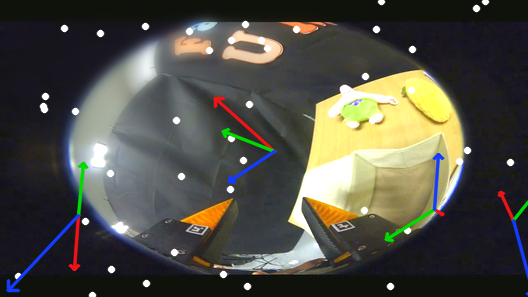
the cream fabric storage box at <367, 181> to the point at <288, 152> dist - 92 centimetres
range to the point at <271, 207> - 101 centimetres
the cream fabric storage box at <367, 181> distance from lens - 24 centimetres
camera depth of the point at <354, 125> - 35 centimetres
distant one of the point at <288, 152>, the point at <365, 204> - the point at <288, 152>
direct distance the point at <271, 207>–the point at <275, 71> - 109 centimetres
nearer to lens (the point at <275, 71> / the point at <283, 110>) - the point at <275, 71>
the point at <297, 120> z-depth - 107 centimetres
